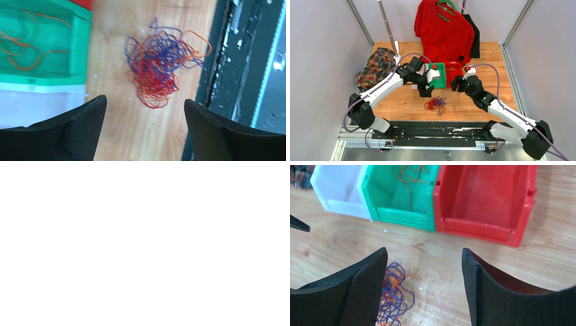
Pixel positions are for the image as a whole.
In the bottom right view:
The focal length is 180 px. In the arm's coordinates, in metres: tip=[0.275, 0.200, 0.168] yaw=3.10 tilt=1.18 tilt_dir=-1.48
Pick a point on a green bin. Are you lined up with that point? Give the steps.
Green bin: at (399, 214)
Spot straight below the gripper: (458, 268)
Gap right in the image ≈ -0.084 m
Gap up in the image ≈ 0.083 m
Image right, in the arm's axes = (cos(yaw), sin(yaw)) = (cos(3.10), sin(3.10)) = (-0.999, 0.042)
Image up, in the arm's axes = (-sin(yaw), cos(yaw)) = (-0.042, -0.999)
Move = gap right × image right + gap up × image up = -0.084 × (-0.999, 0.042) + 0.083 × (-0.042, -0.999) = (0.080, -0.086) m
New position = tip + move = (0.275, 0.200) + (0.080, -0.086) = (0.355, 0.114) m
Distance to move = √(0.080² + (-0.086)²) = 0.117 m
Lined up (within 0.02 m)? 0.117 ≥ 0.02, so no
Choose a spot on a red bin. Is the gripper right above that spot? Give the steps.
Red bin: at (476, 227)
Spot straight below the gripper: (458, 268)
Gap right in the image ≈ 0.033 m
Gap up in the image ≈ 0.051 m
Image right, in the arm's axes = (cos(yaw), sin(yaw)) = (cos(3.10), sin(3.10)) = (-0.999, 0.042)
Image up, in the arm's axes = (-sin(yaw), cos(yaw)) = (-0.042, -0.999)
Move = gap right × image right + gap up × image up = 0.033 × (-0.999, 0.042) + 0.051 × (-0.042, -0.999) = (-0.035, -0.050) m
New position = tip + move = (0.275, 0.200) + (-0.035, -0.050) = (0.240, 0.150) m
Distance to move = √((-0.035)² + (-0.050)²) = 0.061 m
Lined up (within 0.02 m)? 0.061 ≥ 0.02, so no
